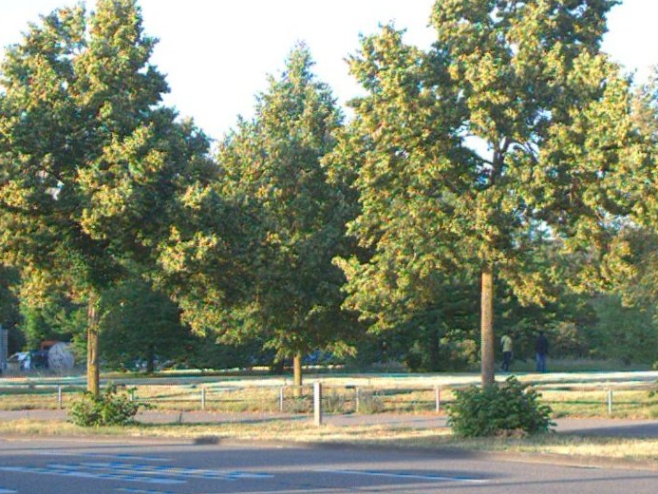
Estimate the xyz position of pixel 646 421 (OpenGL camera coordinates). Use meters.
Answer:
(6.62, -3.47, -32.19)

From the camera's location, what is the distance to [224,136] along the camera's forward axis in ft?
133

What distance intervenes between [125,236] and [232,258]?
3.07m

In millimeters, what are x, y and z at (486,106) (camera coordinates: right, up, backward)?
(2720, 2299, -26916)

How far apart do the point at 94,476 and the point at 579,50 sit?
12.8 metres

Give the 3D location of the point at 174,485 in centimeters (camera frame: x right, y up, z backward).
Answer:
(-189, -279, -1860)

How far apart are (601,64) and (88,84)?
12.2 meters

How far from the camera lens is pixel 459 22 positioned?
28.6 metres

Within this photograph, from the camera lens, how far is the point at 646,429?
29.8 metres

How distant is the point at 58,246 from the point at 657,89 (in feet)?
46.8

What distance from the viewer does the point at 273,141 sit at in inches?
1620

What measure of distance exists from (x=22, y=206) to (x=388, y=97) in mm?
9376

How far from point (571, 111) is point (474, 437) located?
18.9ft

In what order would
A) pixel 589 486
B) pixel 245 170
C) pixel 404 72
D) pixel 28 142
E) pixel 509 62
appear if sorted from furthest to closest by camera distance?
pixel 245 170
pixel 28 142
pixel 509 62
pixel 404 72
pixel 589 486

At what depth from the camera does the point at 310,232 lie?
132 feet

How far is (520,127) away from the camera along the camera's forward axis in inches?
1072

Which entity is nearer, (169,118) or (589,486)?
(589,486)

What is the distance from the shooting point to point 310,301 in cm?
3937

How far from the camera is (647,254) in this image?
33034mm

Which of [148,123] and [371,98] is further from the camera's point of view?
[148,123]

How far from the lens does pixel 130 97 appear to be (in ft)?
115

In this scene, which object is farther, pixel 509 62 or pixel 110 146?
pixel 110 146

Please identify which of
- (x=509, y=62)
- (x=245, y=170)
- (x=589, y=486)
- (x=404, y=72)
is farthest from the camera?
(x=245, y=170)
